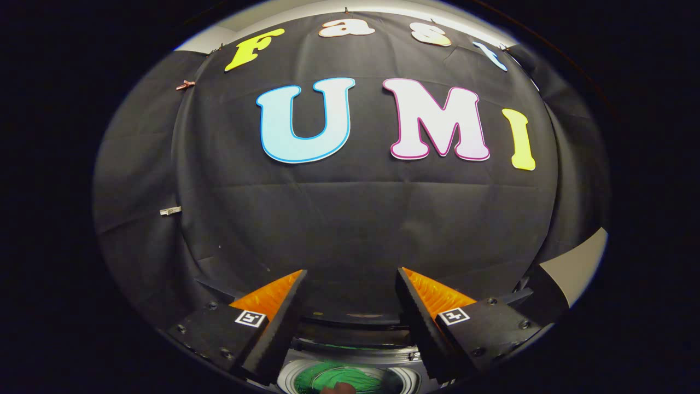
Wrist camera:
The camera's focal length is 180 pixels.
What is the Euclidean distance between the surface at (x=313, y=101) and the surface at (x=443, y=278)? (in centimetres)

Just about 82.5 centimetres.

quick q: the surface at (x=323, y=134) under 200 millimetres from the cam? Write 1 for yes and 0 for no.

0

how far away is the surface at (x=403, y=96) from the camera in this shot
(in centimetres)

It's roughly 43.8 centimetres from the lens.

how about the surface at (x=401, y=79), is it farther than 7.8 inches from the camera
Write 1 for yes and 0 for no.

1

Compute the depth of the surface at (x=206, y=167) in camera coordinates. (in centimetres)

It's about 50.0 centimetres away.

